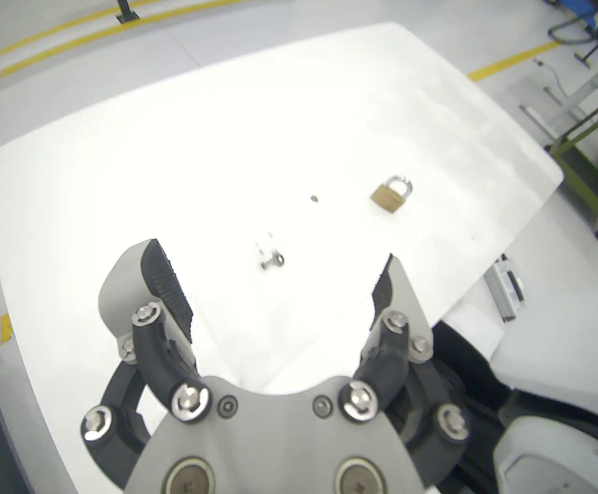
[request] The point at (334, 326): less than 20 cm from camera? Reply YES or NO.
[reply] NO
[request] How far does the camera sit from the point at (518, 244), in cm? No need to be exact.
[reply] Somewhere near 116 cm.
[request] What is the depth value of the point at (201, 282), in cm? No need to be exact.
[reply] About 28 cm from the camera.
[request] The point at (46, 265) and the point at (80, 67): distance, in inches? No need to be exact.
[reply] Just about 66 in.
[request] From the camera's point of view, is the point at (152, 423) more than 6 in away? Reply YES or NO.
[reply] YES
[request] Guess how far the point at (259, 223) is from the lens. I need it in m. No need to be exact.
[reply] About 0.32 m.
